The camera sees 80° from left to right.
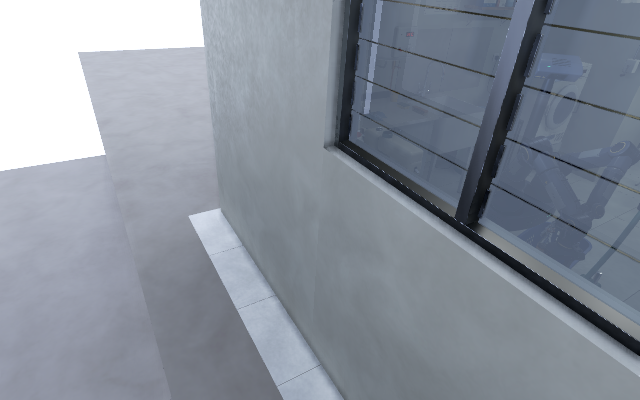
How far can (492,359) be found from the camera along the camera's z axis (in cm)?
101.1

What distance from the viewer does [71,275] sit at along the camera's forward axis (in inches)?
106.73

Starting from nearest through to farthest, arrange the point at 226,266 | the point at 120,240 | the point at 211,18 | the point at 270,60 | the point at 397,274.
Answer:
the point at 397,274 < the point at 270,60 < the point at 211,18 < the point at 226,266 < the point at 120,240

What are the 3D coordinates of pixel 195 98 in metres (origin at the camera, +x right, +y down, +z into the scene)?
(-1.950, -1.590, 5.960)

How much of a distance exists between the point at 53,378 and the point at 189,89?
5.186m

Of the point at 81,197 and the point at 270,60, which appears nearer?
the point at 270,60

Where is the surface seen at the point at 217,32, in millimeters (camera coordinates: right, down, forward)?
(-623, -1018, 2313)

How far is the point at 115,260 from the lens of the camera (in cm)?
286.7

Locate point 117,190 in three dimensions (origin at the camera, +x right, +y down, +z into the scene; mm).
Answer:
(-1877, -88, 3527)

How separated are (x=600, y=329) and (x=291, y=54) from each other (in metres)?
1.367

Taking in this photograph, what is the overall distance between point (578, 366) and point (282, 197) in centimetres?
147.3

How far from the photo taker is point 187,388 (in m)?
1.941

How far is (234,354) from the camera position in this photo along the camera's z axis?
2.123 meters

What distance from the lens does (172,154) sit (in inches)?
166.50

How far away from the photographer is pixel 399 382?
1.438 meters

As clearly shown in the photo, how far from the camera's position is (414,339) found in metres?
1.292

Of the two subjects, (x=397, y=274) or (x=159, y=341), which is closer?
(x=397, y=274)

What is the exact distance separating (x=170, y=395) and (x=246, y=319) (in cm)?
55.7

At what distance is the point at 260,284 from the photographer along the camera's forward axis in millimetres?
2594

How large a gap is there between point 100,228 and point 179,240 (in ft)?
2.594

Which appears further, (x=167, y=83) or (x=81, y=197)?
(x=167, y=83)

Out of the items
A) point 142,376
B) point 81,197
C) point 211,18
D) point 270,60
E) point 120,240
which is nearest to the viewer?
point 270,60

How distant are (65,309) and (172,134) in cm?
272.2
